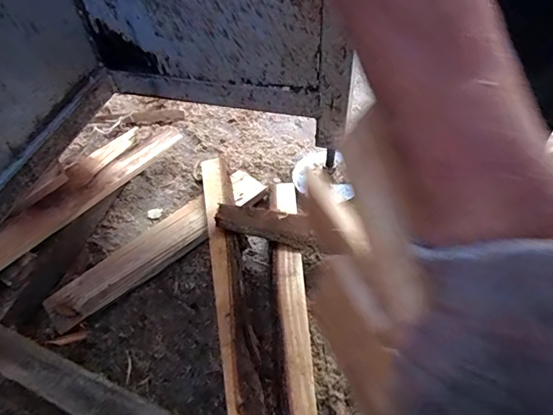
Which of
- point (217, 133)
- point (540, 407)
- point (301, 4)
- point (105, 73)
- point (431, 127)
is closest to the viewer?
point (540, 407)

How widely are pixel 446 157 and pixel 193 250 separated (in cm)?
45.3

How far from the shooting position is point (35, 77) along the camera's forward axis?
467 mm

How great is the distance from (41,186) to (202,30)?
28.1 cm

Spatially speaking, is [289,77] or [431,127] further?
[289,77]

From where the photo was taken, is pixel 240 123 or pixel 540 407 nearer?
pixel 540 407

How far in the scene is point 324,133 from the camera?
569mm

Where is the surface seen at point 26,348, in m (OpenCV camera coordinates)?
(-0.267, 0.151, 0.434)

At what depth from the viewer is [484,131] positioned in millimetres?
175

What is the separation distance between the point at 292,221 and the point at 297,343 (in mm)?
165

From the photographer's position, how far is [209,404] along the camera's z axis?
0.453 meters

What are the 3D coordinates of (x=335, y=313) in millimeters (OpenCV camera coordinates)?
(52, 95, 377)

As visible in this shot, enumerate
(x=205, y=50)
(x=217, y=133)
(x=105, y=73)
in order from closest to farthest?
(x=205, y=50), (x=105, y=73), (x=217, y=133)

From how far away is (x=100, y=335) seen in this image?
0.511 metres

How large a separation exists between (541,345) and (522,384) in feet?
0.053

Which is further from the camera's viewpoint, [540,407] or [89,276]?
[89,276]

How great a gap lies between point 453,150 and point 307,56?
1.160 ft

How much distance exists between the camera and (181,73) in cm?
55.1

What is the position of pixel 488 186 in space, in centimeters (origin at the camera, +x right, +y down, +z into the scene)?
(8.6, -0.9, 17.4)

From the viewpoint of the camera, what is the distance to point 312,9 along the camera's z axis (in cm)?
45.2

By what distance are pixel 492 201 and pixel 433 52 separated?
67 mm

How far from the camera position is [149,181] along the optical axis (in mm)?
690

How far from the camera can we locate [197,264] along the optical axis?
57.2cm
